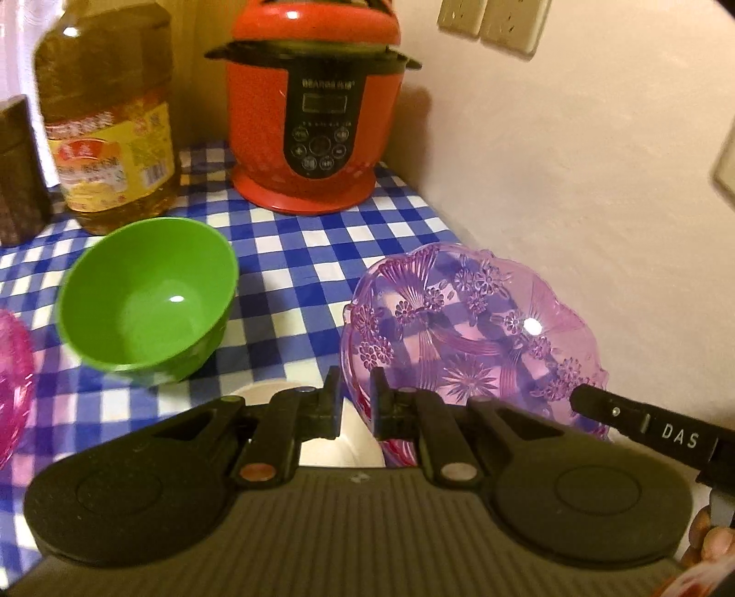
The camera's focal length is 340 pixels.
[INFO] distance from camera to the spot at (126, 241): 247 millimeters.
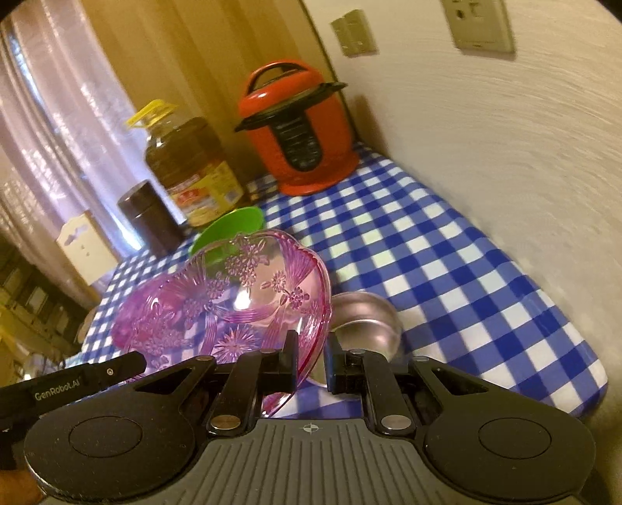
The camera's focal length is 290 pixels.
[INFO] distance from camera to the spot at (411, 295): 342 millimeters.
